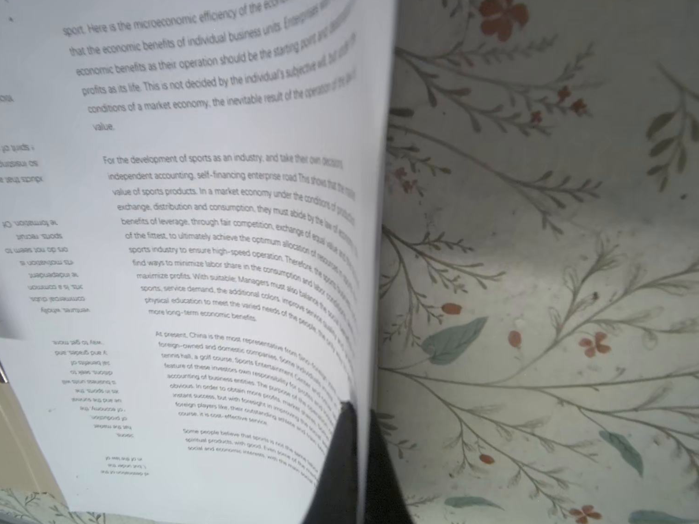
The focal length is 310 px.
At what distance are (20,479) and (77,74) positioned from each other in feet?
0.958

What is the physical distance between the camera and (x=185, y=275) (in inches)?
5.90

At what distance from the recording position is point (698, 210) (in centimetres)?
10.6

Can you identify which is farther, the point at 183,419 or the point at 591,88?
the point at 183,419

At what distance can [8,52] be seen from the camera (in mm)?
124

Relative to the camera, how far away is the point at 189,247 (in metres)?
0.144

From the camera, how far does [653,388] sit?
0.134 metres

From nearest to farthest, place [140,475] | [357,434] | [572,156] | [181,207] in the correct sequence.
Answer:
[357,434], [572,156], [181,207], [140,475]

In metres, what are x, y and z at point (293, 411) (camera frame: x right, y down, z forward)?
(-0.030, 0.075, 0.173)

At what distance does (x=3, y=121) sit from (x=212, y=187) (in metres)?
0.093

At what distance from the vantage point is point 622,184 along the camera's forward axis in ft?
0.353

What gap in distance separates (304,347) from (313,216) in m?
0.063

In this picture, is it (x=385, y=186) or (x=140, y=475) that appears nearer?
(x=385, y=186)

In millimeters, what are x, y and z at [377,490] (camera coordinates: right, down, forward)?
(6, 44, 65)

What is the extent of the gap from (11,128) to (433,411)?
22.6cm

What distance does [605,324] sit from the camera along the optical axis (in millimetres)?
128

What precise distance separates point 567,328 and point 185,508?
0.263m

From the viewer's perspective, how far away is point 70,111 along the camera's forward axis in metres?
0.129

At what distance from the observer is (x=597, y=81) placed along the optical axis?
0.321 ft

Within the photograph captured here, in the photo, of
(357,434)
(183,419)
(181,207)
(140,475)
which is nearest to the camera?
(357,434)

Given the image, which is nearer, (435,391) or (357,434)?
(357,434)

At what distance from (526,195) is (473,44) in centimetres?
5.3

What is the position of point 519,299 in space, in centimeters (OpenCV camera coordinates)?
(7.2, 1.5, 13.0)
